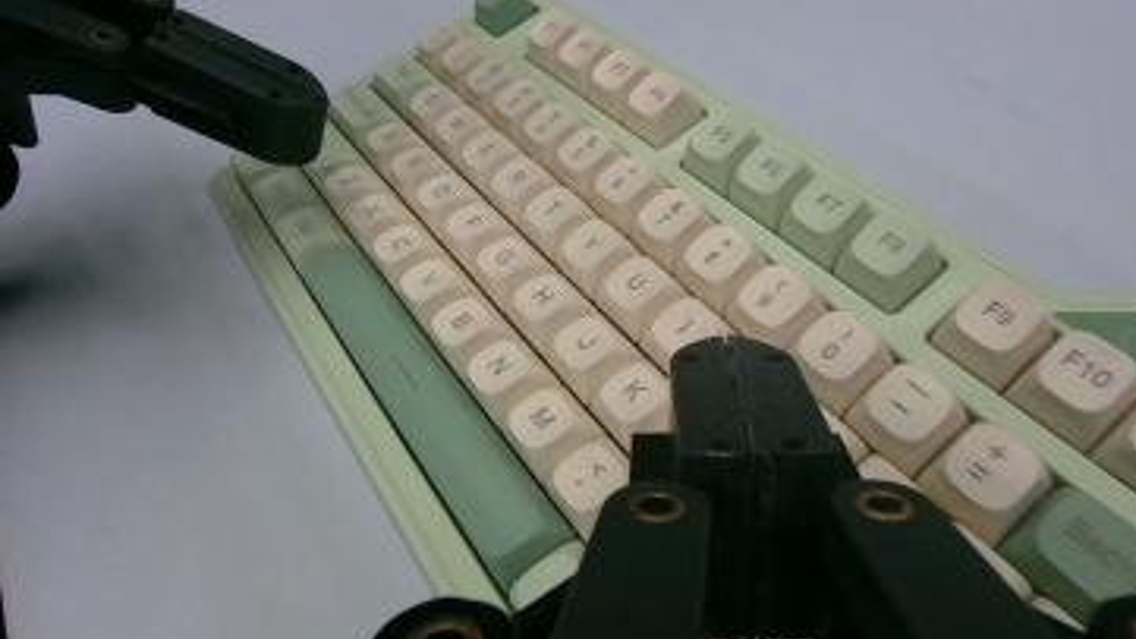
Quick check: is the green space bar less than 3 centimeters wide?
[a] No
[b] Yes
[b] Yes
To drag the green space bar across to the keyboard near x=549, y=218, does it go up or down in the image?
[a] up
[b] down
[a] up
